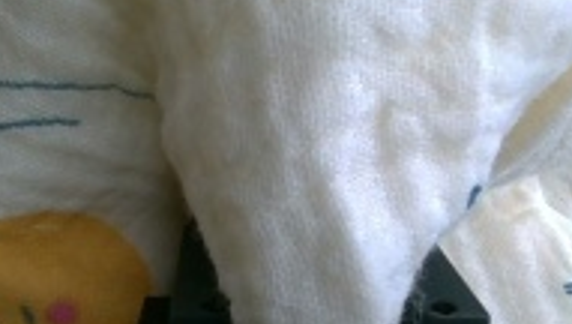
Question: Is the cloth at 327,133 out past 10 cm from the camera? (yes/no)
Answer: no

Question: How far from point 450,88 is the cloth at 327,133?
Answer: 1.6 cm

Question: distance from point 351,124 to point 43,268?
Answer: 4.8 cm

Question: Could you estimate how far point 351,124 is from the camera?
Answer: 7.3 cm

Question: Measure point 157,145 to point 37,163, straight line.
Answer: 1.6 cm

